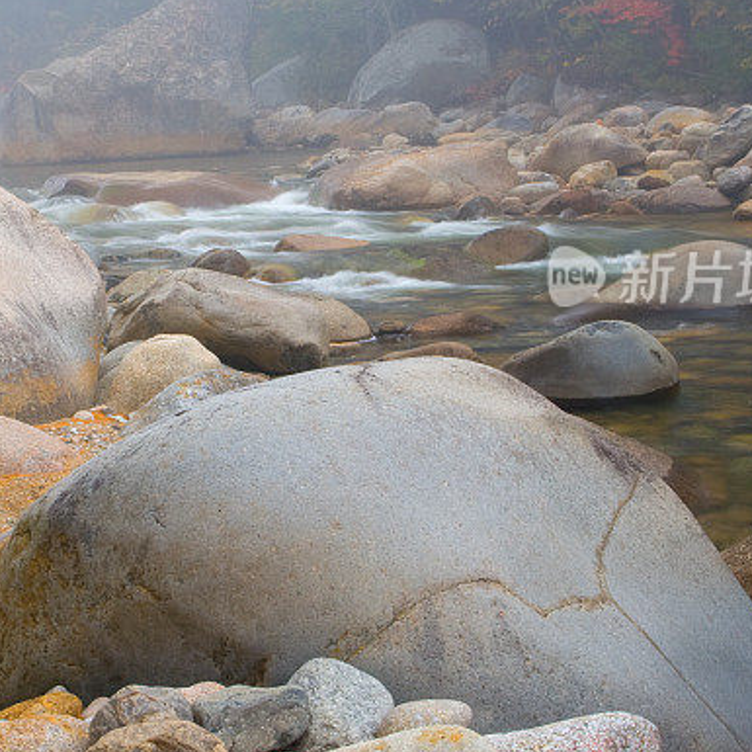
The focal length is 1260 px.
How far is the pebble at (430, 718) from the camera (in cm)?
246.3
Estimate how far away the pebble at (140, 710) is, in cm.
244.5
